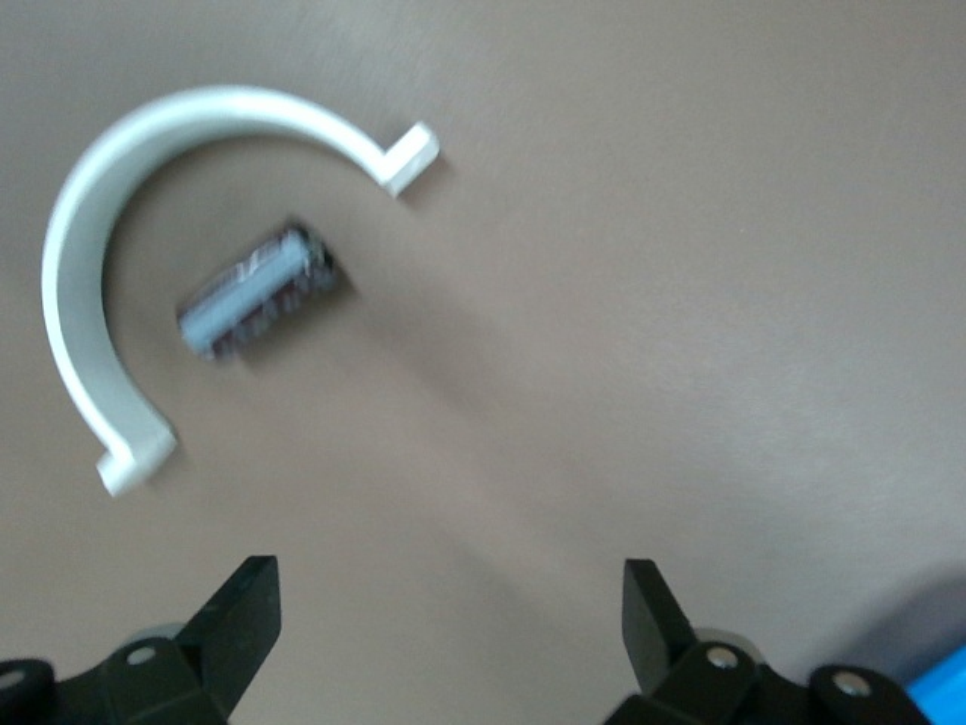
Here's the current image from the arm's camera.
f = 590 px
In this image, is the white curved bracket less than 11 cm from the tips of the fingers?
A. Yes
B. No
B

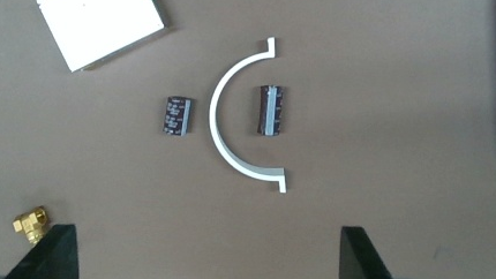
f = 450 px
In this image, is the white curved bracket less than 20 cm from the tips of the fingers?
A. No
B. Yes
A

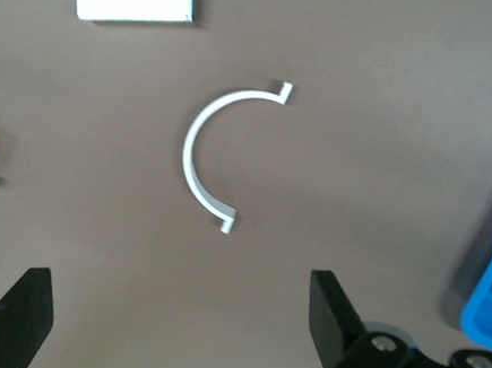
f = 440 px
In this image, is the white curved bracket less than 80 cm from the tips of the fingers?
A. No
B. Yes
B

